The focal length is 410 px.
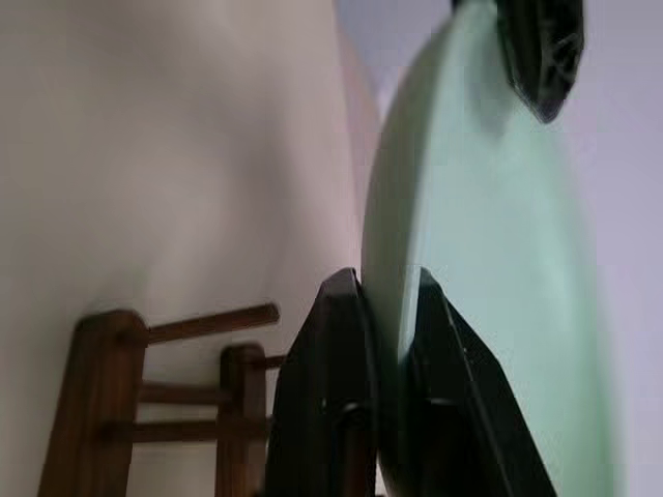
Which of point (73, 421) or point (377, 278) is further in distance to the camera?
point (73, 421)

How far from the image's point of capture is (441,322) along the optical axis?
0.068m

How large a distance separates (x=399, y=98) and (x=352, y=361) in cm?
5.6

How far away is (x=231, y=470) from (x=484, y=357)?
0.641ft

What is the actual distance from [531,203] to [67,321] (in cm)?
20.6

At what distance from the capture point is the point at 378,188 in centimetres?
7.8

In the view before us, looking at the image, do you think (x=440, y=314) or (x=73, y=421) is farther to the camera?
(x=73, y=421)

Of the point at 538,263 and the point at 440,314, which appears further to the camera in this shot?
the point at 538,263

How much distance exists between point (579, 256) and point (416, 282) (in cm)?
18.6

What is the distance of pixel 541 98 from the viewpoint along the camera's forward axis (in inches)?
5.32

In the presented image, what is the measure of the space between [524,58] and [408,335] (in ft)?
0.361

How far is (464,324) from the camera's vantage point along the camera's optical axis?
68 millimetres

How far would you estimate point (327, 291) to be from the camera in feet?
0.245

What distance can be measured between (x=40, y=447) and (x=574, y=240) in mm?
253

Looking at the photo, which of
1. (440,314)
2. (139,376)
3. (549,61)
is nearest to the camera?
(440,314)

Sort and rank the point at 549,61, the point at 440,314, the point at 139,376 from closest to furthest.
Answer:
the point at 440,314, the point at 549,61, the point at 139,376

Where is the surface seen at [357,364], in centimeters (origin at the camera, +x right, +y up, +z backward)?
(0.5, -1.7, -6.1)

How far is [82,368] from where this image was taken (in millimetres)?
160

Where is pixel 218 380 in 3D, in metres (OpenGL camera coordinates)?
(-0.062, -0.077, -0.235)

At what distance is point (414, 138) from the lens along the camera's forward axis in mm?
72

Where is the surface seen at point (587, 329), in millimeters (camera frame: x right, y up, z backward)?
(135, -42, -208)

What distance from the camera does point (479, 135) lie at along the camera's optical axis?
141 mm

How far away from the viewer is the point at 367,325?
6.8cm
